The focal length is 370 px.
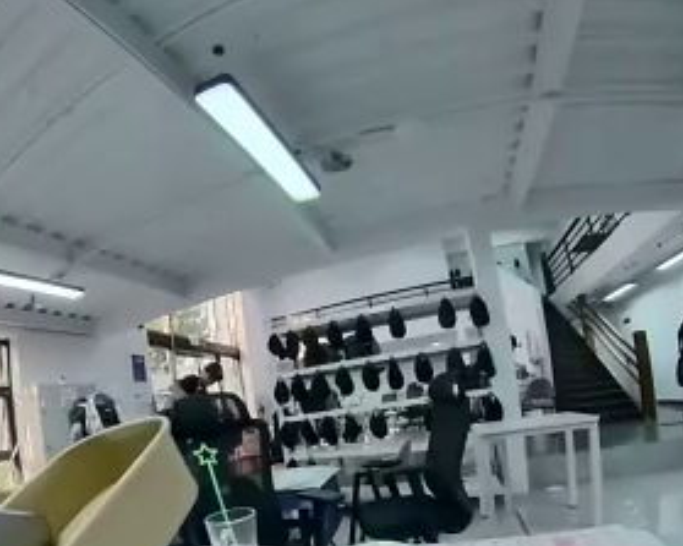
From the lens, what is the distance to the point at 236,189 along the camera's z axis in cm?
317.6

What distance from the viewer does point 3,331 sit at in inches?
150.46

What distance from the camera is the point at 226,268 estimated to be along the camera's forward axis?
4.577 metres

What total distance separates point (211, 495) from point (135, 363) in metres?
4.869

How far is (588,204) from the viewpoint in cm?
367.4

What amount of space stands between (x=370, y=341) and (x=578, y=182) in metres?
2.751

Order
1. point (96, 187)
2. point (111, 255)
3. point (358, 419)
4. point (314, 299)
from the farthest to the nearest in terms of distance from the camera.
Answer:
point (314, 299) > point (111, 255) > point (358, 419) > point (96, 187)

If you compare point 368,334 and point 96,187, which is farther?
point 368,334

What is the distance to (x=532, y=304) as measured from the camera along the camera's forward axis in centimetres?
509.4

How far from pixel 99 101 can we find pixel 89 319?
379.7 cm

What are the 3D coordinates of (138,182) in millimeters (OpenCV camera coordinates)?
(-1517, -771, 2756)

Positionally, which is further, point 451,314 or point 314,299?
point 314,299

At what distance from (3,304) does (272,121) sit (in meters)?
4.095

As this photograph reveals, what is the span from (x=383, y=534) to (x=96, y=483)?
171.7 cm

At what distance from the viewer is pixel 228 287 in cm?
452.4

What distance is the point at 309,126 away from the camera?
2682mm

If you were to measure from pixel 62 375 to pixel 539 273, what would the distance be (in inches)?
273.91

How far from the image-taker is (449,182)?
3.625 m

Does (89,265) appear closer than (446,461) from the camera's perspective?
No

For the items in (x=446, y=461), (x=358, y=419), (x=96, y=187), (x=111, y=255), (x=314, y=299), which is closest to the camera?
(x=446, y=461)

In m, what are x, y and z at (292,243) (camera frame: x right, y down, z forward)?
(-0.551, -0.343, 4.350)

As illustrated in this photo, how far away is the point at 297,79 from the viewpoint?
7.507ft

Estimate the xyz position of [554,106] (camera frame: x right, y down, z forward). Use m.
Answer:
(1.381, -1.190, 2.401)
